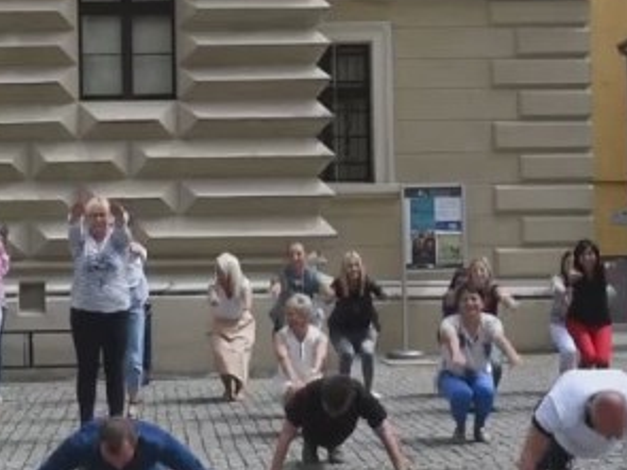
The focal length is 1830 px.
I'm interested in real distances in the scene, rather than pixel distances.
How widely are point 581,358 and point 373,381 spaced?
2.30m

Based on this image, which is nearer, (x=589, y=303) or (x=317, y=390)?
(x=317, y=390)

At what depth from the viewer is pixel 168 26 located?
2034 centimetres

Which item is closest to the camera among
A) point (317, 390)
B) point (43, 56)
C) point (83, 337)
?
point (317, 390)

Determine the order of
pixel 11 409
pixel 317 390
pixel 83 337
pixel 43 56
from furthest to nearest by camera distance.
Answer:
pixel 43 56
pixel 11 409
pixel 83 337
pixel 317 390

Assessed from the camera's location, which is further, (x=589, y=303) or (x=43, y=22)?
(x=43, y=22)

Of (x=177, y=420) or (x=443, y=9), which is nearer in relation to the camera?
(x=177, y=420)

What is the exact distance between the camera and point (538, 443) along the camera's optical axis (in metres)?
10.4

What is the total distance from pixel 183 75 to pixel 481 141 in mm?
4296

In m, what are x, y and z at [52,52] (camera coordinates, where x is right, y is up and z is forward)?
(-2.86, 2.00, 19.89)

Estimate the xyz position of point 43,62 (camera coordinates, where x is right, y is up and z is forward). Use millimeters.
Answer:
(-2952, 1885, 19902)

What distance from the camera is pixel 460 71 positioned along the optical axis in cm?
2264

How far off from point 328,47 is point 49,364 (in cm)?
513

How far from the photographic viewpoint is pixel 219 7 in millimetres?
20103

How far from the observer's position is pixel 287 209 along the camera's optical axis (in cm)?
2004

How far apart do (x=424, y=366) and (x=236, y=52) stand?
406 cm

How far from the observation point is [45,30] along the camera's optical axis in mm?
19938

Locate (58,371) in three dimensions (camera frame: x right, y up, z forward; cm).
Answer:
(-275, -147, 1974)

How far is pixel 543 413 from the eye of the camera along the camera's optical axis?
10481 mm

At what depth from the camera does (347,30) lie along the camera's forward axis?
882 inches

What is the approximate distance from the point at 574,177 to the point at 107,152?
6.01 meters

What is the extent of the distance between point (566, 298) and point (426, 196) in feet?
19.4

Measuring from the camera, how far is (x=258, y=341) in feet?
65.8
